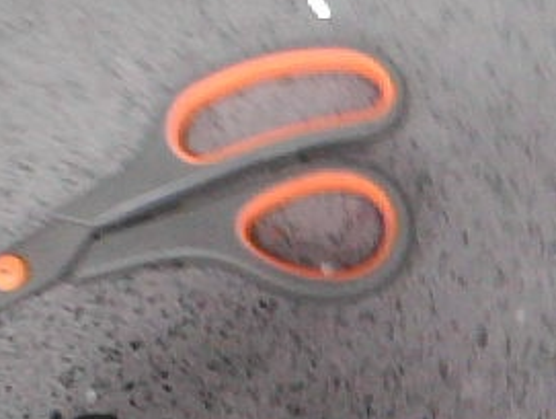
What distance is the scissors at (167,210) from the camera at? The distance between the camera and the scissors at (167,210) comes out to 285 mm.
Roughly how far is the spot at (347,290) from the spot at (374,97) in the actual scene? The actual distance between the spot at (347,290) and the spot at (374,97) is close to 61 mm.
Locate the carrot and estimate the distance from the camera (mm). This photo doesn't show any carrot.
